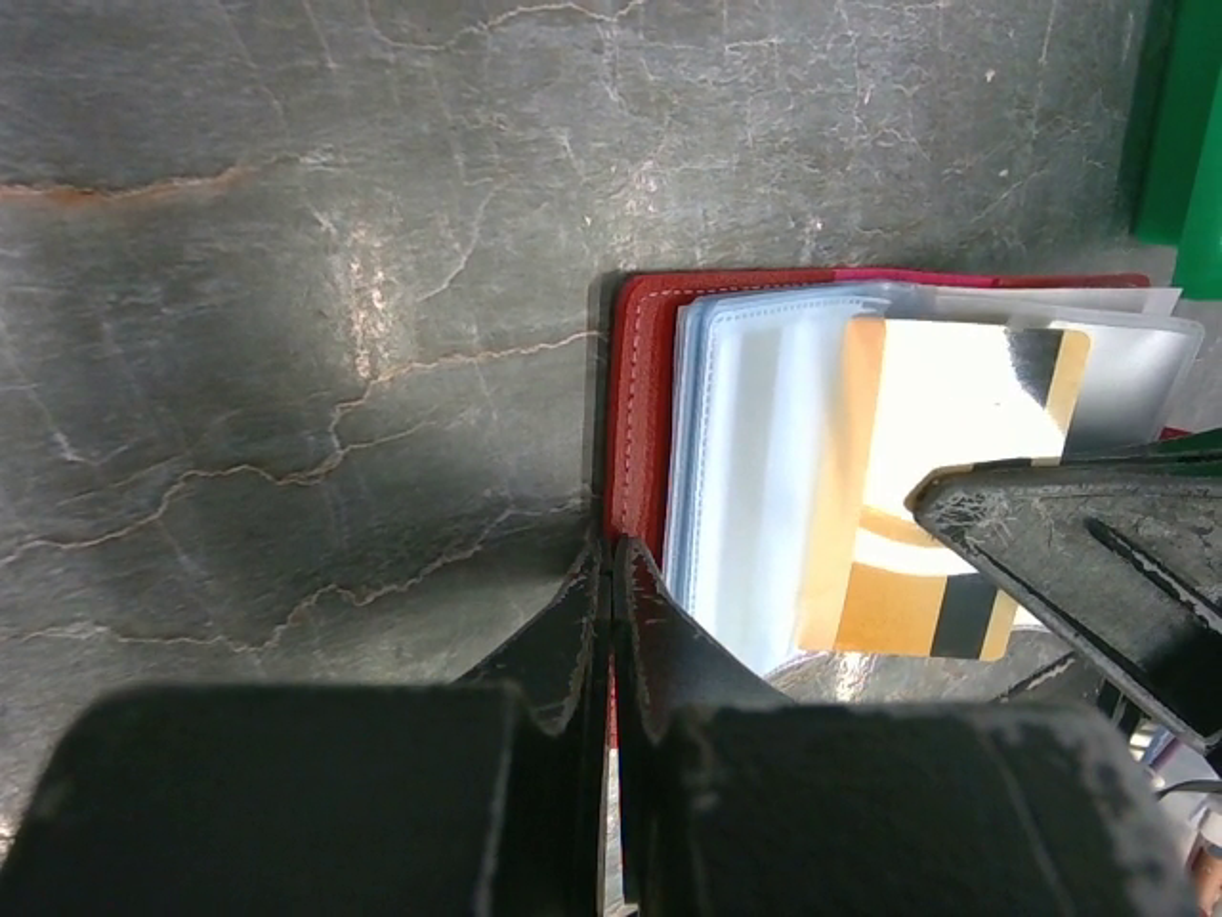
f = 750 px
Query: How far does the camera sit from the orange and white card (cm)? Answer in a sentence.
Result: Its depth is about 16.6 cm.
